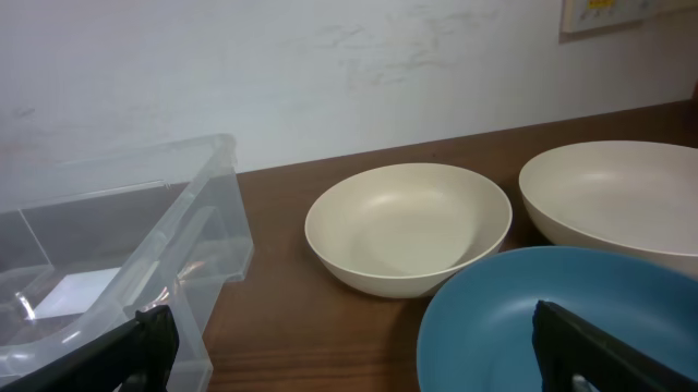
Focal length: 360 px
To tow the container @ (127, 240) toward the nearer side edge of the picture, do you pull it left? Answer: Yes
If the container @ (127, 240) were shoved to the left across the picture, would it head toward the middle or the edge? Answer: The edge
